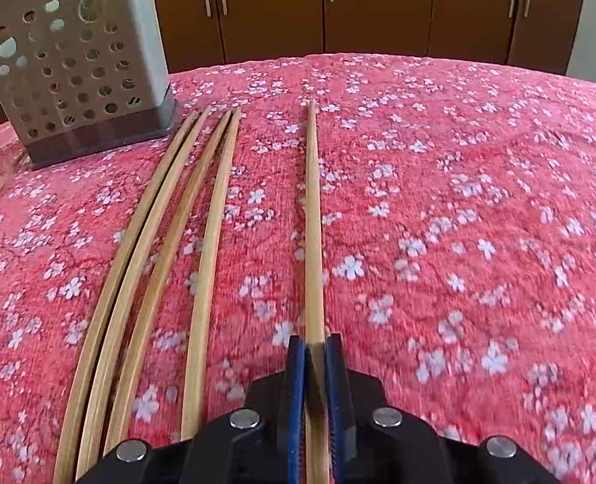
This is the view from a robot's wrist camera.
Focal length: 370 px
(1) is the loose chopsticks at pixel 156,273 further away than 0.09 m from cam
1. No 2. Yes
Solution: 2
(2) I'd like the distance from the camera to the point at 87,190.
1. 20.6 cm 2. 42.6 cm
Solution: 1
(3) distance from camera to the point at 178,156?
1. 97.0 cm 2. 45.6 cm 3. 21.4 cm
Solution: 3
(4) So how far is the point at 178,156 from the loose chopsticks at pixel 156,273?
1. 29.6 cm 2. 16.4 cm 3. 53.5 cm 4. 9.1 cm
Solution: 4
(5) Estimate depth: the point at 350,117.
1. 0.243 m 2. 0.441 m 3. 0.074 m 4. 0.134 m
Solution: 1
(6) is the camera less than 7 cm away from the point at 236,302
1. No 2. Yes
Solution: 1
